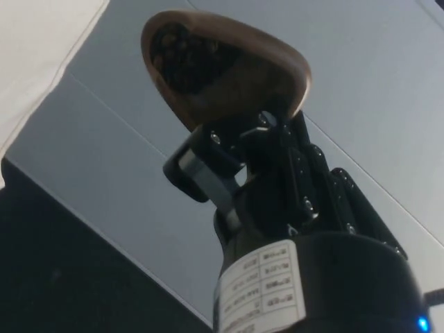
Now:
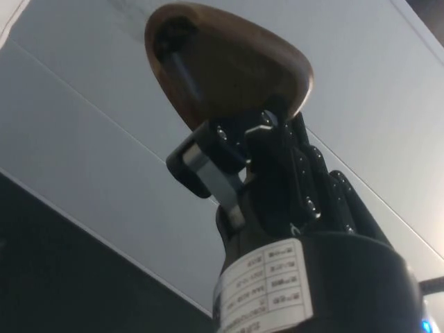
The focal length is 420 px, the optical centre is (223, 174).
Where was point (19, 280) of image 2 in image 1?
[69, 310]
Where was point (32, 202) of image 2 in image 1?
[89, 234]
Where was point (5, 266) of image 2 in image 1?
[58, 295]
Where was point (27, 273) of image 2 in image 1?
[77, 304]
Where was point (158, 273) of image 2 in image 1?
[206, 315]
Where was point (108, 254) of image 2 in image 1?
[157, 290]
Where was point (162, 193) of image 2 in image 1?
[212, 232]
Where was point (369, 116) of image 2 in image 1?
[433, 160]
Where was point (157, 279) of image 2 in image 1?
[205, 321]
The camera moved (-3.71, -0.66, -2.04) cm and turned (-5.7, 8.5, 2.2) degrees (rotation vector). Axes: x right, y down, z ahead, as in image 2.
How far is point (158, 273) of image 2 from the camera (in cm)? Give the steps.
Match in image 1: (206, 315)
Lens distortion: small
Corrected for the turn = (206, 315) rotated by (5.7, -8.5, -2.2) degrees = (149, 273)
Disparity in x = 149 − 158 = -9 px, too small to triangulate
Estimated depth ≈ 167.3 cm
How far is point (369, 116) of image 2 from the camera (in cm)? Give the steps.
Match in image 1: (433, 160)
Lens distortion: small
Corrected for the turn = (433, 160) rotated by (5.7, -8.5, -2.2) degrees = (360, 113)
Disparity in x = 360 − 369 = -9 px, too small to triangulate
Estimated depth ≈ 132.1 cm
